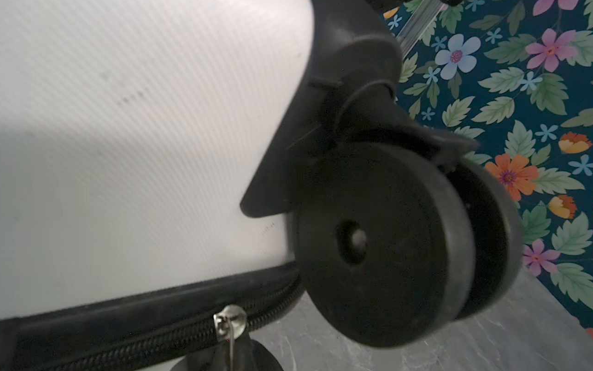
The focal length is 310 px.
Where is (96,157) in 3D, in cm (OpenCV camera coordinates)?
(-4.3, -0.6, 6.0)

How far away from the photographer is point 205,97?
0.068 m

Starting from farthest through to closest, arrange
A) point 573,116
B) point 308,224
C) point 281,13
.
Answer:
point 573,116
point 308,224
point 281,13

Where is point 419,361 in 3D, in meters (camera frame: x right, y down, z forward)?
(0.116, 0.162, 0.336)

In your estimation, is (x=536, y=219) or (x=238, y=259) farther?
(x=536, y=219)

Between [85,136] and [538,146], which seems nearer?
[85,136]

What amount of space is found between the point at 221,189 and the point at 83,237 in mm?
37

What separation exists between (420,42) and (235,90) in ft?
2.706

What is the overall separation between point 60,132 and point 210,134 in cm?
3.2

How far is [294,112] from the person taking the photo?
3.49 inches

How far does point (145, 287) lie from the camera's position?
0.300ft

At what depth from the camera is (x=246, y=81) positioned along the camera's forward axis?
73 millimetres

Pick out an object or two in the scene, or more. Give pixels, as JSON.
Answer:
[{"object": "zip slider", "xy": [230, 322]}]

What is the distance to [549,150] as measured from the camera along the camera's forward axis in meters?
0.637

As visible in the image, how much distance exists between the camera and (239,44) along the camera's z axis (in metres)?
0.067

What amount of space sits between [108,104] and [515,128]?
2.475 feet

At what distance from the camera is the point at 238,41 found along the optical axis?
66 mm

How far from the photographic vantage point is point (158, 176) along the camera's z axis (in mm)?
72
